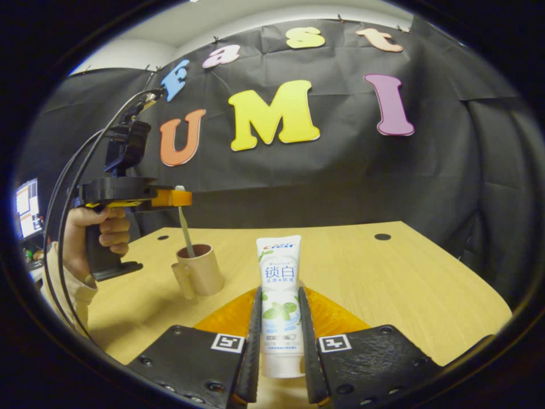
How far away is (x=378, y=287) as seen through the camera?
263 millimetres

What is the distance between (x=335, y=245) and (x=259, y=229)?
0.323 m

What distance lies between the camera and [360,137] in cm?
53.9

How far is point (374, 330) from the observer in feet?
0.181

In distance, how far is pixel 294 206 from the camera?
2.196 feet

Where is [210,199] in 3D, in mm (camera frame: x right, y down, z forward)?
(-272, -25, 762)

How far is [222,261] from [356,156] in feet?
1.862

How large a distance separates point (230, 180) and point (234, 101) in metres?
0.424

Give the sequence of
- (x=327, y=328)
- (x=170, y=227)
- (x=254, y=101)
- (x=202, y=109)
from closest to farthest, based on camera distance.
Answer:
(x=327, y=328)
(x=254, y=101)
(x=202, y=109)
(x=170, y=227)

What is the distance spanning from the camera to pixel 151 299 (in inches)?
10.70

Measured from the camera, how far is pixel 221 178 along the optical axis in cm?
73.8

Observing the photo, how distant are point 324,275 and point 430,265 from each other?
10.26 inches

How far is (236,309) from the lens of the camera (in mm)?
100

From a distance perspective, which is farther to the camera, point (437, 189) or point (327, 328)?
point (437, 189)

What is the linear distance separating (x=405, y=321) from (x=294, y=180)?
58.8 centimetres

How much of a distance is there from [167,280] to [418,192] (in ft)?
2.800

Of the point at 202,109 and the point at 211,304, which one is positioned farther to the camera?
the point at 202,109

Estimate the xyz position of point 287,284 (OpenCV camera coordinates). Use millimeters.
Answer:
(10, 67, 122)

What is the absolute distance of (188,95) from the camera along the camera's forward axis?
0.764 metres

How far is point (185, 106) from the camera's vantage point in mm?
773

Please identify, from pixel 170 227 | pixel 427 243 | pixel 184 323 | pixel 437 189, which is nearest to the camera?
pixel 184 323

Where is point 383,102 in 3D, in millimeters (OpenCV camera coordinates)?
(397, -434, 472)

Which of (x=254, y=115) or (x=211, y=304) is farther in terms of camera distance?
(x=254, y=115)
